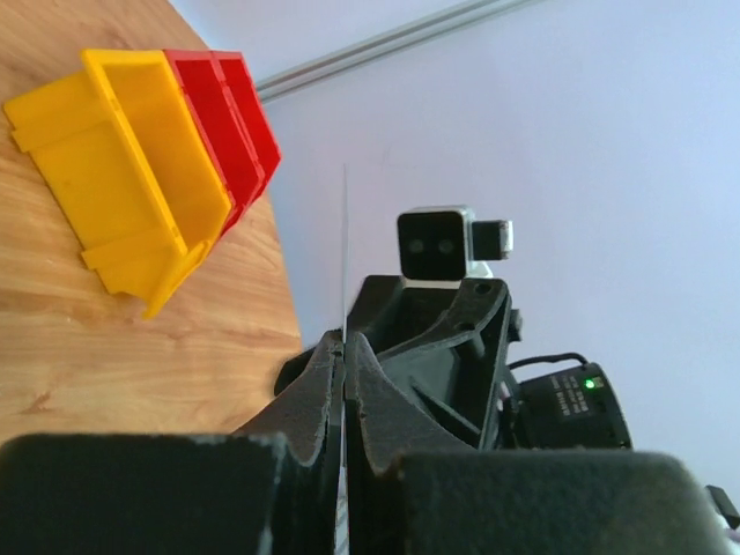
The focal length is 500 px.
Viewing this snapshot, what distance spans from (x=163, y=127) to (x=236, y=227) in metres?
0.248

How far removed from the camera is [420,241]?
0.294 meters

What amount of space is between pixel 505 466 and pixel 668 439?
822 mm

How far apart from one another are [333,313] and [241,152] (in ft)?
1.165

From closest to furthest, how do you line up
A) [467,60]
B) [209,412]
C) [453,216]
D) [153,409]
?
[453,216] < [153,409] < [209,412] < [467,60]

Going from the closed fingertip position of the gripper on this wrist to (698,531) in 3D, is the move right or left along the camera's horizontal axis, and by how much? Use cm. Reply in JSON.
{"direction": "right", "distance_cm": 2.8}

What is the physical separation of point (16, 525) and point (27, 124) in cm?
36.9

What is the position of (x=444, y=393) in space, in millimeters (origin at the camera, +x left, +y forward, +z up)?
(-31, 214, -50)

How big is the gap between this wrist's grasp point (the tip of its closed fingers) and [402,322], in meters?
0.109

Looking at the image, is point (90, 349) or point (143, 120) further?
point (143, 120)

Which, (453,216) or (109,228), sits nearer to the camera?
(453,216)

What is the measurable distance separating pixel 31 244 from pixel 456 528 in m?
0.360

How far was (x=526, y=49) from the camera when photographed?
83.7cm

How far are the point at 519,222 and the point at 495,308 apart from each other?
59.8 cm

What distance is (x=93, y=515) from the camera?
0.096 feet

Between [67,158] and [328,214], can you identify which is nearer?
[67,158]

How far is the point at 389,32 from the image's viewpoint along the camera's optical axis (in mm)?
872

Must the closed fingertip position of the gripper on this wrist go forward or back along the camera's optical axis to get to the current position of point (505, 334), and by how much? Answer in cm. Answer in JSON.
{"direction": "forward", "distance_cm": 9.7}

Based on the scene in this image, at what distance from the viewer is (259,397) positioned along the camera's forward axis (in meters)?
0.578

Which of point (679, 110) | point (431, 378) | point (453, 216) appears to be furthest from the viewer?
point (679, 110)

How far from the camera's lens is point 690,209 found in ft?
2.467

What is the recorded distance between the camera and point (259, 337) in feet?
2.057

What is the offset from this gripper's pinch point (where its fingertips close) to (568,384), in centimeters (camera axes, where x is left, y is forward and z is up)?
(-12.2, 14.1, -4.3)

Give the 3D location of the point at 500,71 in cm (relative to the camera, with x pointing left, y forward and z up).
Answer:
(-21.5, 84.1, 34.3)

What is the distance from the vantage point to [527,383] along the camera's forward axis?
0.304 meters

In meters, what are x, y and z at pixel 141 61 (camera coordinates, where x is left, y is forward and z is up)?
(0.169, 0.361, 0.159)

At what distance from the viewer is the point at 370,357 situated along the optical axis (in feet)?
0.392
